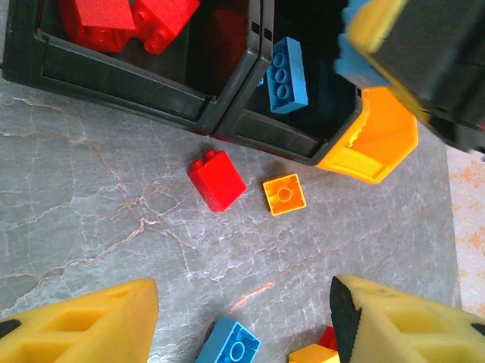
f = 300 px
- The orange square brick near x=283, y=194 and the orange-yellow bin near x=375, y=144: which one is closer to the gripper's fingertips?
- the orange square brick
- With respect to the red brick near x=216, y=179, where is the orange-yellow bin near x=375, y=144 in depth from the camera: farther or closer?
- farther
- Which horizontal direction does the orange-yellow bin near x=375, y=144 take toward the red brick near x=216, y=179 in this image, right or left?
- left
